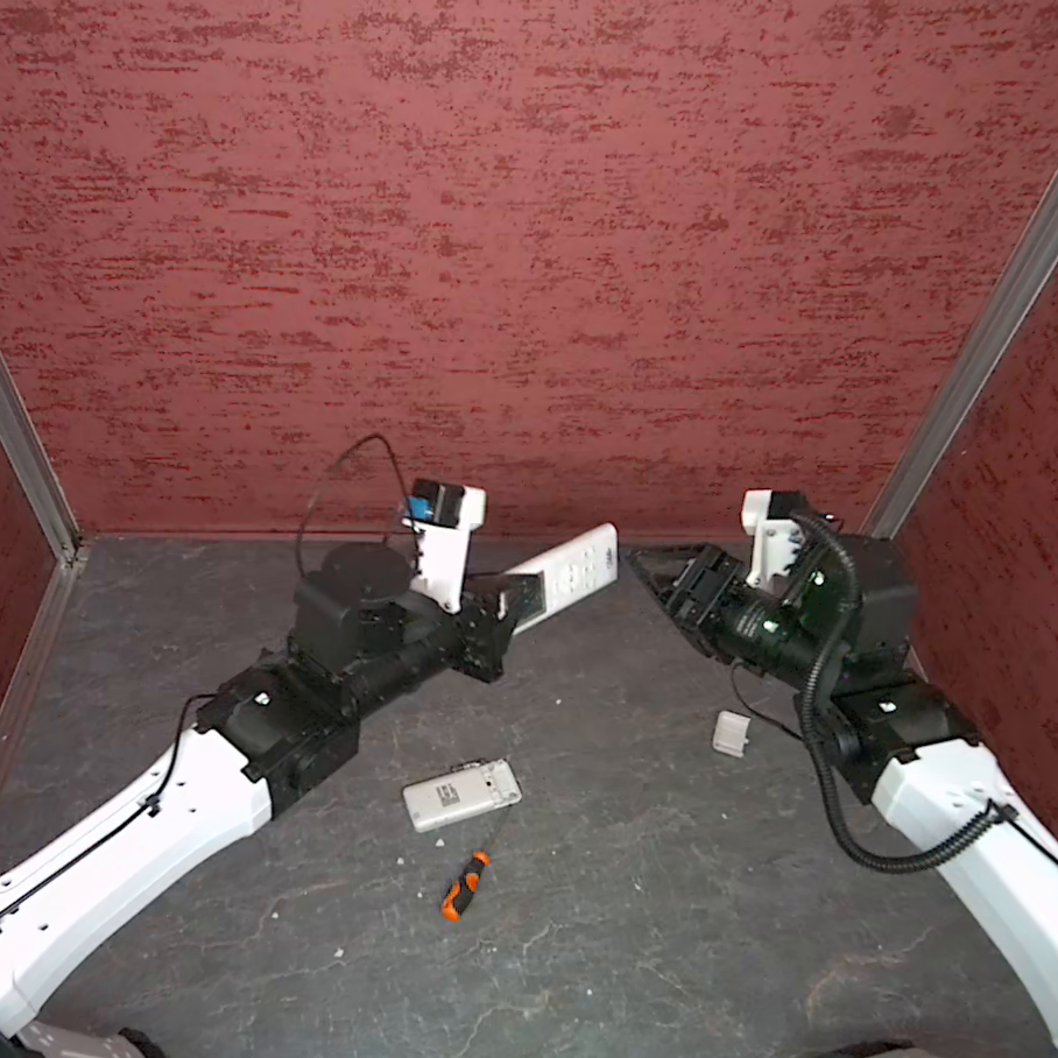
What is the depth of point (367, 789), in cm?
98.0
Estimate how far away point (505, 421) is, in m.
1.104
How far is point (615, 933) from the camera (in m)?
0.877
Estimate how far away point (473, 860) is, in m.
0.917
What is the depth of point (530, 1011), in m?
0.828
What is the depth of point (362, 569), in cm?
52.8
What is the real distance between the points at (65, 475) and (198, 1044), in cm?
77.7
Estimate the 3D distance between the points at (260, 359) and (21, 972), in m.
0.795
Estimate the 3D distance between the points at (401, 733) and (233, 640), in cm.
27.1
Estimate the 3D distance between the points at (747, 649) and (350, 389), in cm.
62.4
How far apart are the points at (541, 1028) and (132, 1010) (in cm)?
40.0
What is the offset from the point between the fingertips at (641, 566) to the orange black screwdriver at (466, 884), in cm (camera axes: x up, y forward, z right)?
-32.6, 13.1, -15.1
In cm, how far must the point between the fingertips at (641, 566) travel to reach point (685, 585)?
9.0
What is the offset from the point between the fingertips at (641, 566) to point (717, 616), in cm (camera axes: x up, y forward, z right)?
-4.5, -8.4, 4.0
